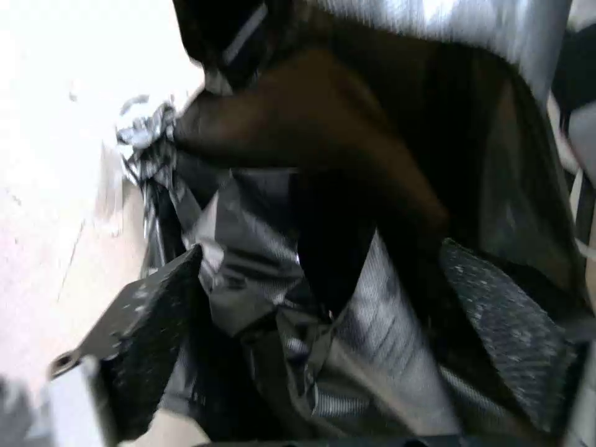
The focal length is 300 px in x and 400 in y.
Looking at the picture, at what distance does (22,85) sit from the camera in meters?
0.28

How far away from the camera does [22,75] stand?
0.28 metres

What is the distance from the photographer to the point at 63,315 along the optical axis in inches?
10.71

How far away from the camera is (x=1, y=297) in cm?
25.9

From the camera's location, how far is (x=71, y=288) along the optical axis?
0.908 feet

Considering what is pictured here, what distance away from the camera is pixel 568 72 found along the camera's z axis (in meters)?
0.47

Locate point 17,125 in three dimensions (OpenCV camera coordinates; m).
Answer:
(-0.260, -0.069, 0.276)

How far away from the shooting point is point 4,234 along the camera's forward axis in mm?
263

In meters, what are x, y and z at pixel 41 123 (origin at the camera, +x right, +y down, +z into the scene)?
(-0.244, -0.073, 0.284)

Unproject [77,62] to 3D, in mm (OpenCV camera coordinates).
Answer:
(-222, -123, 300)

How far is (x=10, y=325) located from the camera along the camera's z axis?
0.847 ft

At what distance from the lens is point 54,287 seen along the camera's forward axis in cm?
27.1
